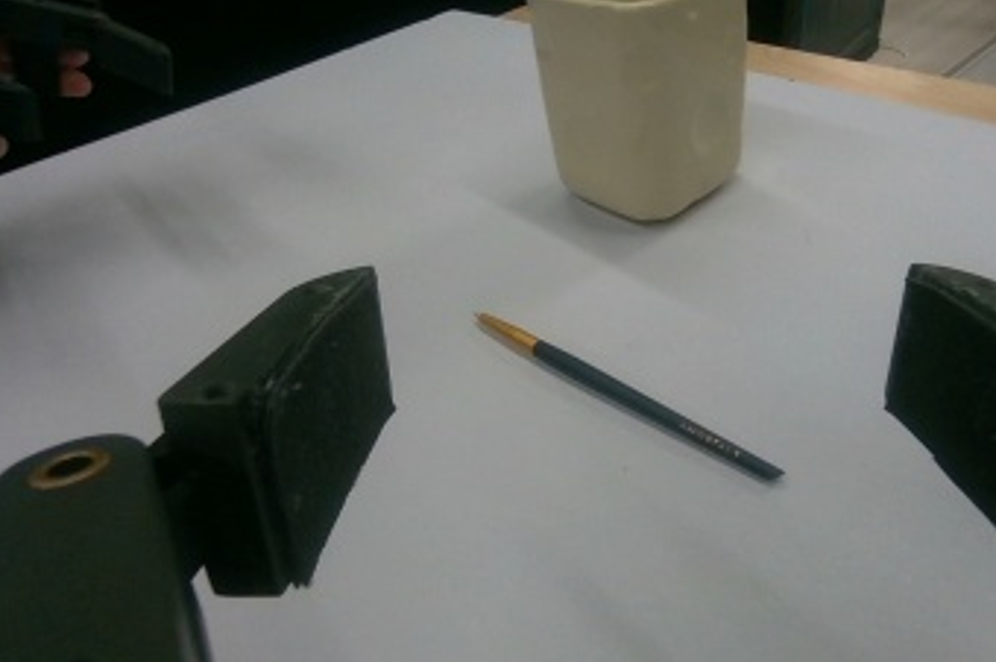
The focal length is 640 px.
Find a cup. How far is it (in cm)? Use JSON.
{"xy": [640, 27], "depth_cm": 25.6}
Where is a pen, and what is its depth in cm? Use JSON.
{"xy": [569, 367], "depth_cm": 25.0}
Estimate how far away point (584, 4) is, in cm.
26.3
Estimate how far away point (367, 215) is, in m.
0.371
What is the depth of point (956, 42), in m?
2.148
